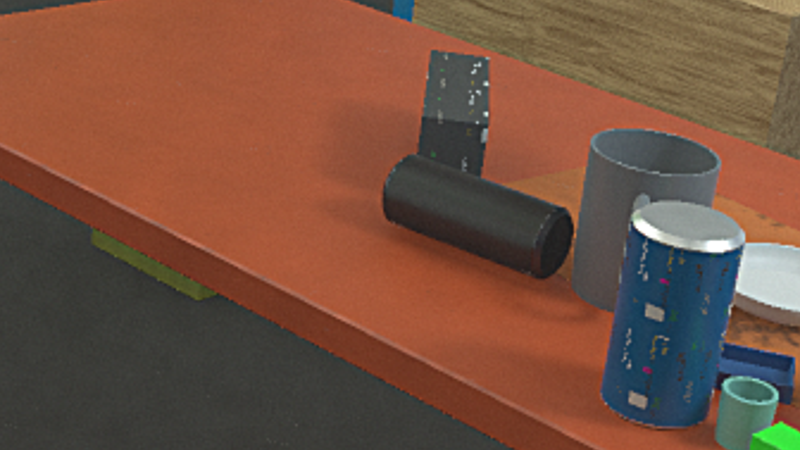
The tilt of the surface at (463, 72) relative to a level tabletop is 0 degrees.
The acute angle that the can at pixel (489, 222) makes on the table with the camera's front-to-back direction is 58 degrees.
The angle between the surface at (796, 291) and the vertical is 90 degrees.
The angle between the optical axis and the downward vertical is 67 degrees.
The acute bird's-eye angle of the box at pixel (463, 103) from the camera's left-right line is 87 degrees.
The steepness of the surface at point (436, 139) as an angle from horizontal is 90 degrees.
